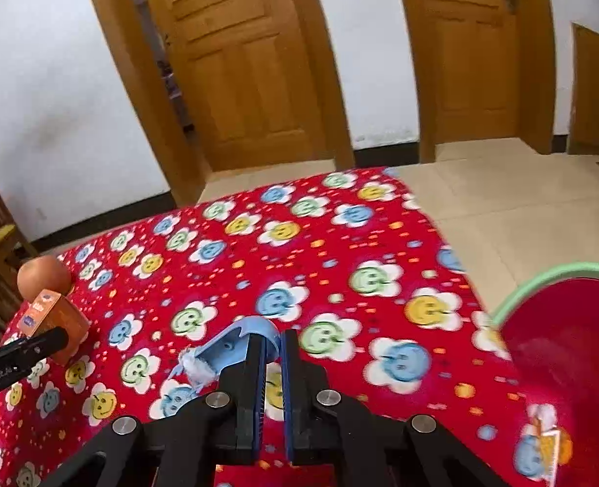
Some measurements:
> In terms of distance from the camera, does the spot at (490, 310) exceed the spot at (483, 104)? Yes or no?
no
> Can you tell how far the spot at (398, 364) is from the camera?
around 16.3 cm
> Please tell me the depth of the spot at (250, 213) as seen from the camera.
around 32.9 cm
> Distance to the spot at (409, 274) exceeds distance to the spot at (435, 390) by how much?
around 7.3 cm
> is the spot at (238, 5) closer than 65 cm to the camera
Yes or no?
no
